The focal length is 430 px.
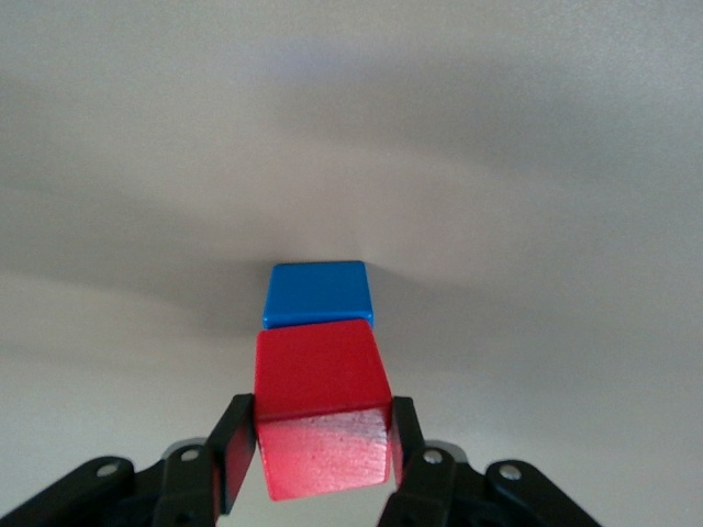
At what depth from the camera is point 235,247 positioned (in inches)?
8.71

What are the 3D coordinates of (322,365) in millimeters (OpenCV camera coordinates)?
(-12, 38, 163)

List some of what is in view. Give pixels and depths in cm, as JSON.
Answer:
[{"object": "red block", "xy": [321, 407], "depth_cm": 14.7}, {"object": "blue cube", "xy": [320, 292], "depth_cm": 20.4}]

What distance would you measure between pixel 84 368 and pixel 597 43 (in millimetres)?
323

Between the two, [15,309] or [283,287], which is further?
[15,309]

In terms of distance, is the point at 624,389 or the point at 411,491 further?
the point at 624,389

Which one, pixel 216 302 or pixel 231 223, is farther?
pixel 216 302

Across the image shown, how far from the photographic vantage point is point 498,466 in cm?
11.0

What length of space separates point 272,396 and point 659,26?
0.701ft

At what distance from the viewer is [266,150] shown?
0.196 m

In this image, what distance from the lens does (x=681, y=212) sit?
218 millimetres

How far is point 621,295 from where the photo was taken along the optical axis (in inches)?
9.63

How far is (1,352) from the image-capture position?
0.830ft

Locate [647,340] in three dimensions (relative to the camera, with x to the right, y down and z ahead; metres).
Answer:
(0.183, 0.047, 0.263)

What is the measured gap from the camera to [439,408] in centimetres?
28.9

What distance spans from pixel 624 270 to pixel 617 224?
3.2 centimetres

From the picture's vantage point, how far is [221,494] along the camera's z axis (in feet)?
0.395

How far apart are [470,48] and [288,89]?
0.258 feet
